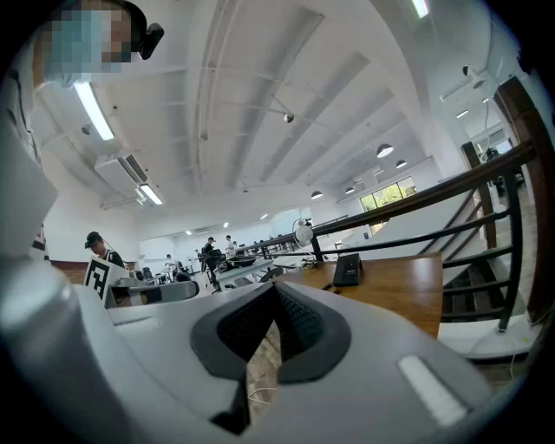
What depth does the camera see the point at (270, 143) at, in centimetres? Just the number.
393
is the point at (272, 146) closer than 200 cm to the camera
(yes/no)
No
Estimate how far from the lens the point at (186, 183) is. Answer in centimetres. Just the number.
422
